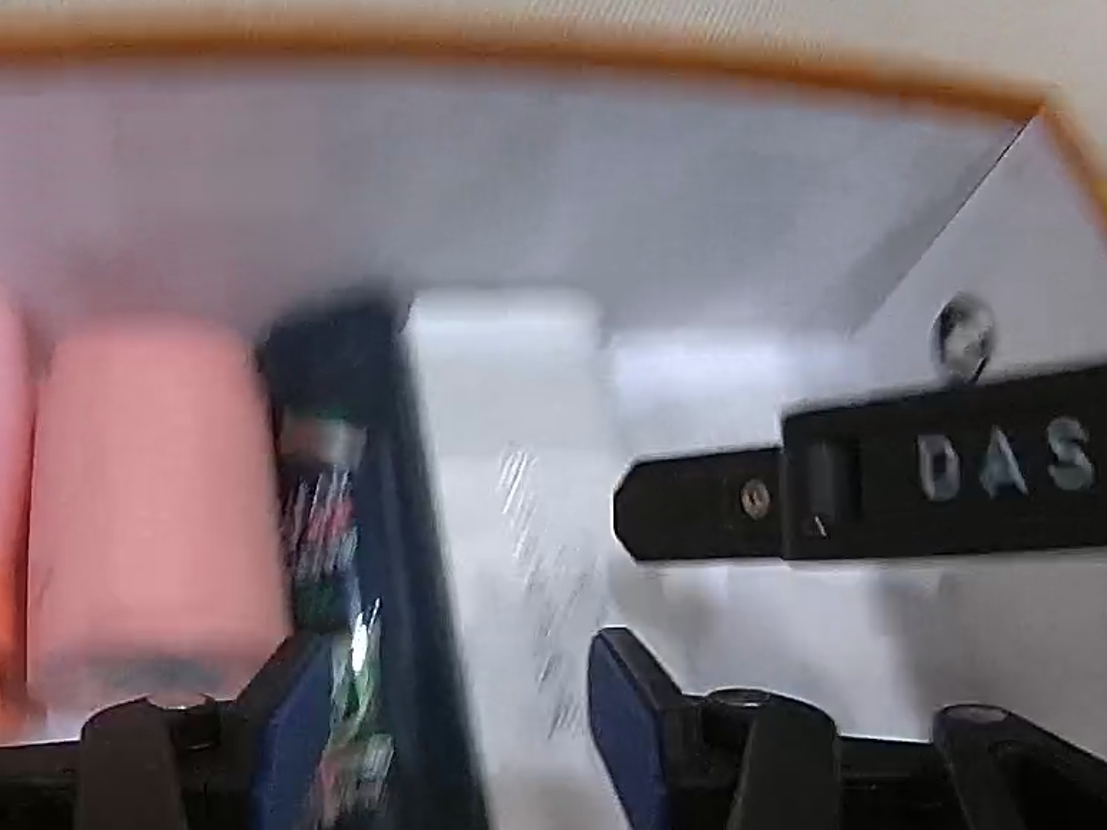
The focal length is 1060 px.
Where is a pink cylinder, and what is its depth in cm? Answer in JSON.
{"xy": [156, 585], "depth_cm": 19.0}
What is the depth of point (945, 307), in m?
0.27
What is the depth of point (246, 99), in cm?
19.2
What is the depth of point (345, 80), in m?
0.19
